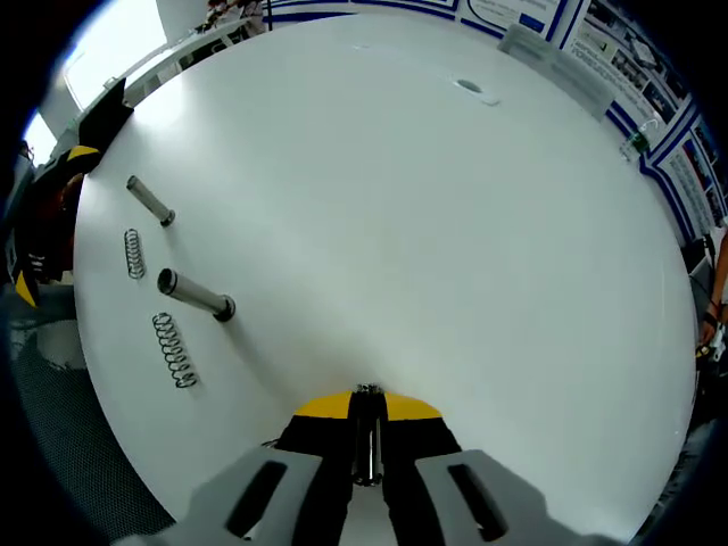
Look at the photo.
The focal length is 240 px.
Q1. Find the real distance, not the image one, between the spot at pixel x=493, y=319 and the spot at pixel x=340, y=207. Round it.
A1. 12 cm

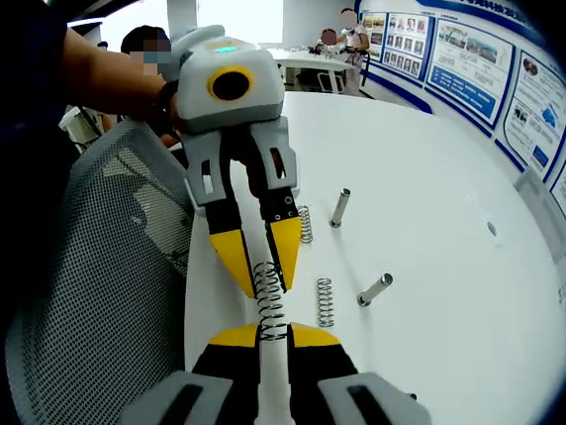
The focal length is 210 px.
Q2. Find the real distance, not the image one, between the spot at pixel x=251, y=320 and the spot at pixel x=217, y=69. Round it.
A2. 21 cm

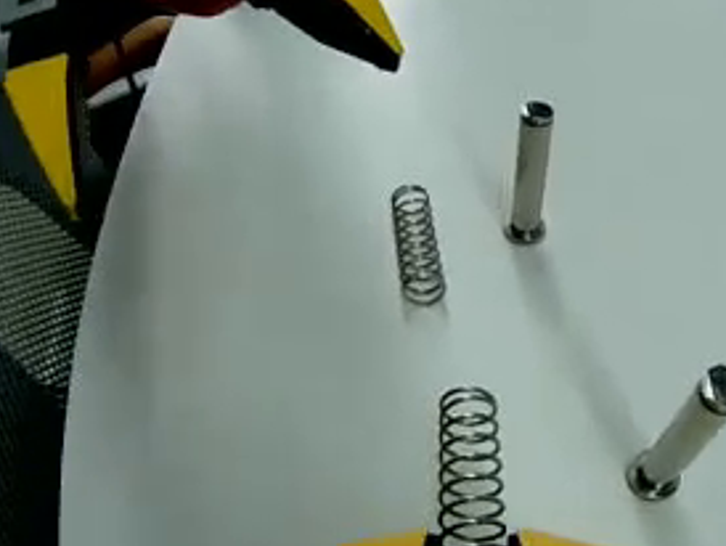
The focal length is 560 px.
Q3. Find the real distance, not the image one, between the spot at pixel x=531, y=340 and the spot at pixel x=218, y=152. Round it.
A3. 19 cm

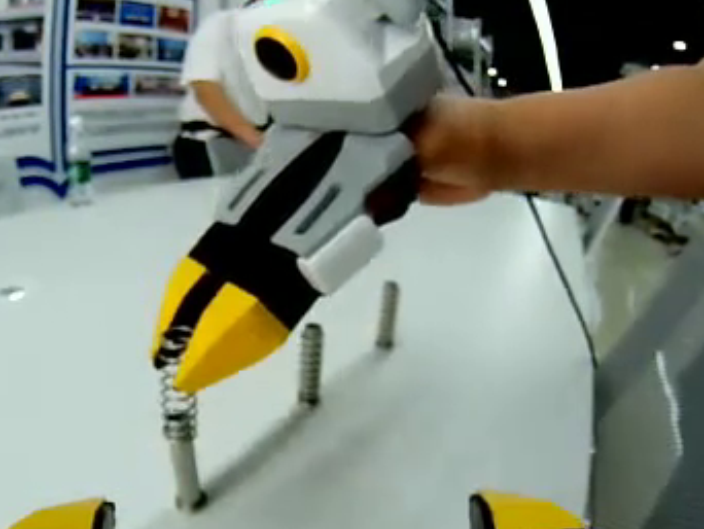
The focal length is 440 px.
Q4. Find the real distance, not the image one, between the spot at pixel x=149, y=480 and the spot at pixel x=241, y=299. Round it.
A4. 13 cm

